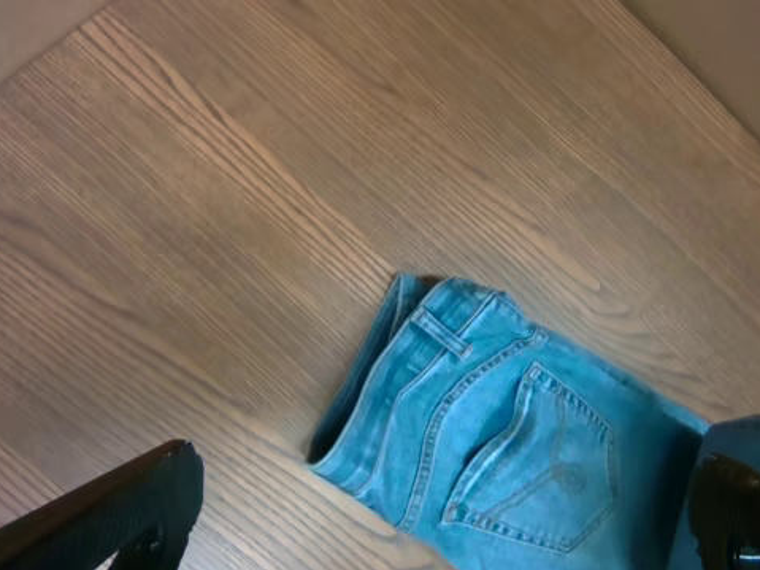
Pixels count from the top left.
Q: How far is the stitched back pocket laterally from where the fingertips are?
A: Right: 7 cm
Q: From the jaws, how far left or right is the light-blue denim jeans at x=498, y=442?
A: Right: 4 cm
Q: Find the gripper-frame vertical offset from the pointing axis to the stitched back pocket.
A: Down: 27 cm
Q: The light-blue denim jeans at x=498, y=442 — how far ahead of the fingertips along the approach axis?
A: About 26 cm
Q: how far forward must the claw go to be level with the stitched back pocket
A: About 24 cm
